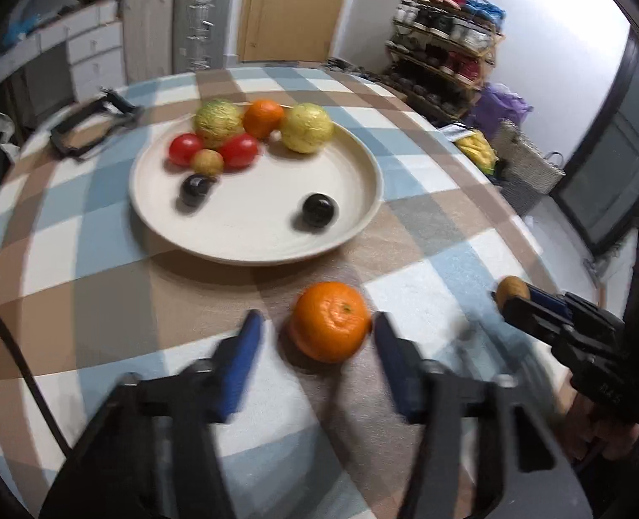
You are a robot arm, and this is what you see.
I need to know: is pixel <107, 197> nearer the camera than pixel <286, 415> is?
No
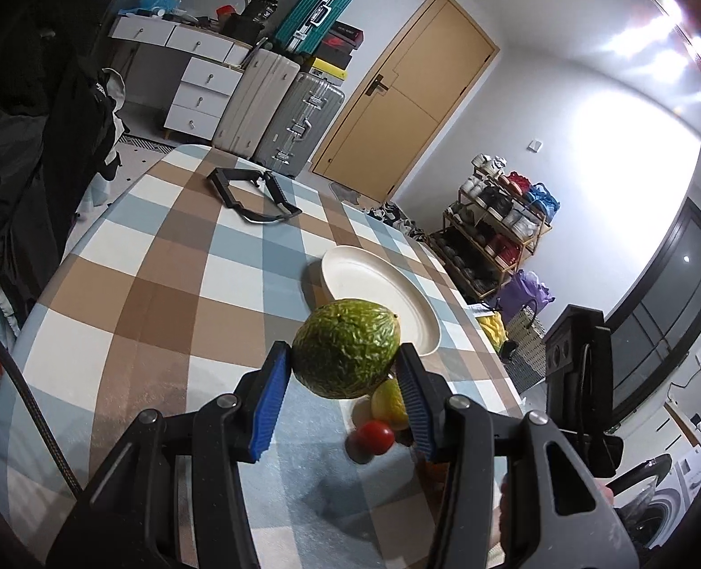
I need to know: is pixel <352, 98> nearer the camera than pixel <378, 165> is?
Yes
